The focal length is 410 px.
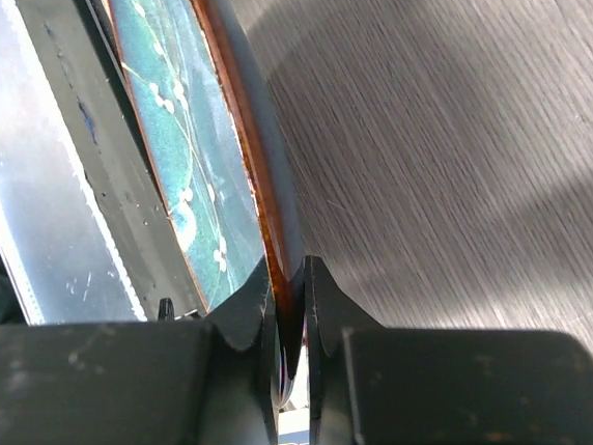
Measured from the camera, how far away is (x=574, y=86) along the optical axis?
5.61 inches

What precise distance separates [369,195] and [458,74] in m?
0.071

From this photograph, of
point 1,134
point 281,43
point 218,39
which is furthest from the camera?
point 1,134

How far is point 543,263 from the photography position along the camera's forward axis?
6.42 inches

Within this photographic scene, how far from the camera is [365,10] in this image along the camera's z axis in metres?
0.188

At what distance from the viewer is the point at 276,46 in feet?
0.742

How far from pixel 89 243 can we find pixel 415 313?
38.9 centimetres

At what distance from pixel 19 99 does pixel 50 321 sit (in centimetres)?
33.5

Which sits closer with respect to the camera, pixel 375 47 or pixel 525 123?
pixel 525 123

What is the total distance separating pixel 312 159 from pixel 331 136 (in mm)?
18

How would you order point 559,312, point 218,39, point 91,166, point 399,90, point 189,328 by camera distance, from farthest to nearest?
point 91,166
point 399,90
point 559,312
point 218,39
point 189,328

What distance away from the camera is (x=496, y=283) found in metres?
0.177

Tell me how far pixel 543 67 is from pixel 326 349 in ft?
0.467

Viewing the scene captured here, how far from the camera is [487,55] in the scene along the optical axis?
15.9 centimetres

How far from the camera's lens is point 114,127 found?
364 mm

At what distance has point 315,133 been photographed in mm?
223

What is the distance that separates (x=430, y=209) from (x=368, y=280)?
56 millimetres

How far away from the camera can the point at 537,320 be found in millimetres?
170

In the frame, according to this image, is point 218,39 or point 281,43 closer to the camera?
point 218,39

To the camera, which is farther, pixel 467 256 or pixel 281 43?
pixel 281 43

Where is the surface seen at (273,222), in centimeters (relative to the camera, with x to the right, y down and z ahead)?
(-0.6, 0.0, 10.1)

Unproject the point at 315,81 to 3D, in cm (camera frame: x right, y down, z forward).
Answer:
(1.0, -7.5, 21.5)

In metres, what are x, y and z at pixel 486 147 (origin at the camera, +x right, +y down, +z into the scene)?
(0.079, -0.031, 0.167)
